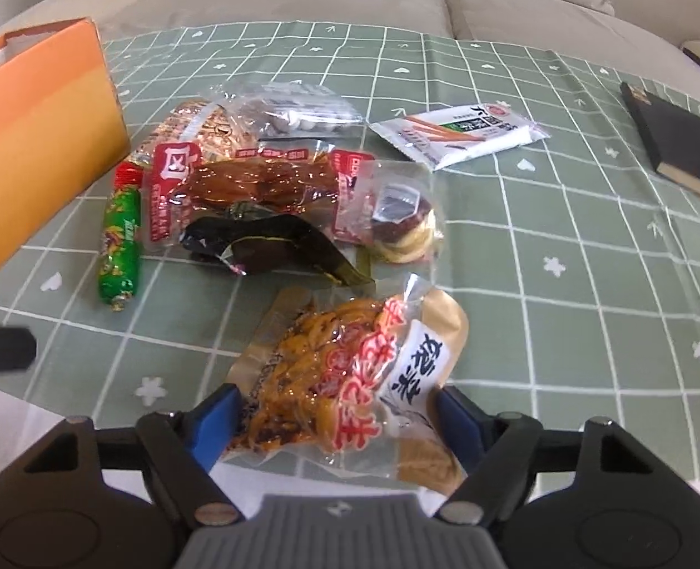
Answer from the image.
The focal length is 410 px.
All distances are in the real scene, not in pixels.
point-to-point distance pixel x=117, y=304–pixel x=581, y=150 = 348 millimeters.
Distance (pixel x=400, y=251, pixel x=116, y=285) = 139 millimeters.
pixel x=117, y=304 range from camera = 182 millimeters.
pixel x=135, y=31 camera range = 517 millimeters.
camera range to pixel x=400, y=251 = 194 millimeters.
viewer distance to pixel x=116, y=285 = 181 millimeters.
